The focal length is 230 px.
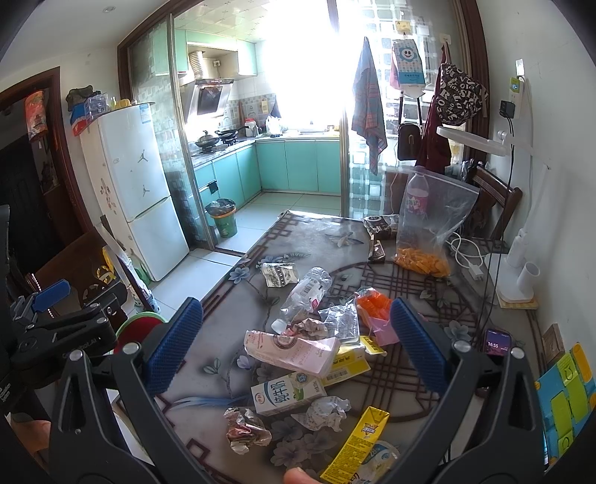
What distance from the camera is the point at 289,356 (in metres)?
0.322

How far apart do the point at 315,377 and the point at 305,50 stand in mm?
3420

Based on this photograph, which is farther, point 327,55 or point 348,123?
point 327,55

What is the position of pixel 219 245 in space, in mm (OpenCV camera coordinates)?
(-746, 120, 2126)

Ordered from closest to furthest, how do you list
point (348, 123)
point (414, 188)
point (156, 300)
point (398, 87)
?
point (414, 188)
point (398, 87)
point (348, 123)
point (156, 300)

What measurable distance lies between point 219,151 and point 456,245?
240.6 cm

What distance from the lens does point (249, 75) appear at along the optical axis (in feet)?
8.845

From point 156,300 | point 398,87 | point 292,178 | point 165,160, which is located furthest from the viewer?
point 292,178

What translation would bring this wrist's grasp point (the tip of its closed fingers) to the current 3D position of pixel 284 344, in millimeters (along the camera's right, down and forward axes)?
(-20, 141, 207)

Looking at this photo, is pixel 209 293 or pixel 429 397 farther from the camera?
pixel 209 293

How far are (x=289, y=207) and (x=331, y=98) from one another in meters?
1.585

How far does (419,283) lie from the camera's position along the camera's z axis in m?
0.514

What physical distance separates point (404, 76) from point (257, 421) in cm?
123.0

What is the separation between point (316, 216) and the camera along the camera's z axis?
2.830 feet

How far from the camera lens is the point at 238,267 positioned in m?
0.640

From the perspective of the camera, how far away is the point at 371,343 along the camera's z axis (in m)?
0.349

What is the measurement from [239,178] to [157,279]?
1.539 m

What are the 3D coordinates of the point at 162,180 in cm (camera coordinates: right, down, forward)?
(-111.0, -43.7, 163.4)

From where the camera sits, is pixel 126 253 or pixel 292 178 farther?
pixel 292 178

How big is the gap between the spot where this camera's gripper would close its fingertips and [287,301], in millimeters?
352

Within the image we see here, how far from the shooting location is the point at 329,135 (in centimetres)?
258.0

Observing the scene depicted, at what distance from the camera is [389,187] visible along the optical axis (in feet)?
3.859

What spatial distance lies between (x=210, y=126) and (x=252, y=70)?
1072 millimetres

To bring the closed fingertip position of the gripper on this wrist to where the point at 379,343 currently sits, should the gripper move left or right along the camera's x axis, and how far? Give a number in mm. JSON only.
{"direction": "right", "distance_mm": 137}

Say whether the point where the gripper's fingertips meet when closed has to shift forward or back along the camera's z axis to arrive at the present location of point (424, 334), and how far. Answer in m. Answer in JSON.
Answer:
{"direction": "back", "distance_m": 0.051}

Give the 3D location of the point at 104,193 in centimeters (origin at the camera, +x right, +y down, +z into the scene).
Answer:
(-154.3, -32.5, 133.9)

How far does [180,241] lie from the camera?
1928 mm
